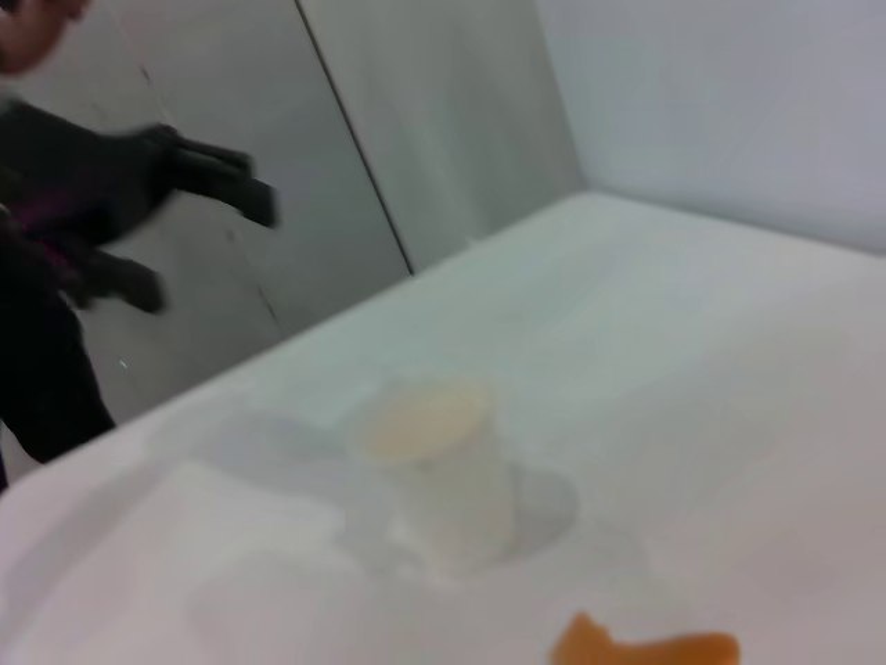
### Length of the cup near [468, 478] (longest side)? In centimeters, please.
My estimate is 9.6 centimeters.

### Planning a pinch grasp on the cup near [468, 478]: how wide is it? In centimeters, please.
Probably around 5.6 centimeters.

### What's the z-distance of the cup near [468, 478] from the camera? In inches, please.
15.1 inches or so.

